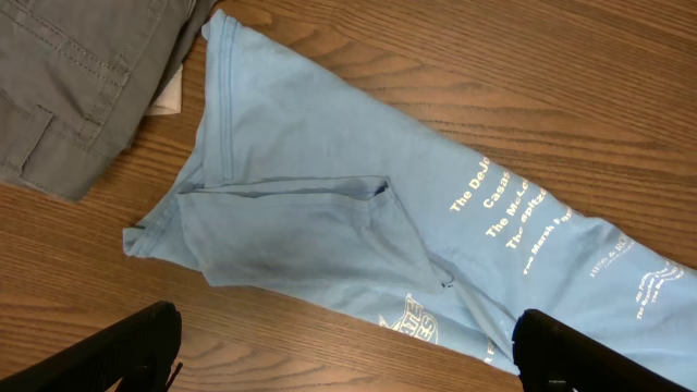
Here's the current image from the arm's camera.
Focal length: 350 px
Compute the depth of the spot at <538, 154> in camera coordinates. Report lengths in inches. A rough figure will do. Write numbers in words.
twelve inches
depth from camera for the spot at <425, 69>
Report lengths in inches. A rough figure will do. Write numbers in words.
twelve inches
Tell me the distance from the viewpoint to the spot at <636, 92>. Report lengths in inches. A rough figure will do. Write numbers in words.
thirteen inches
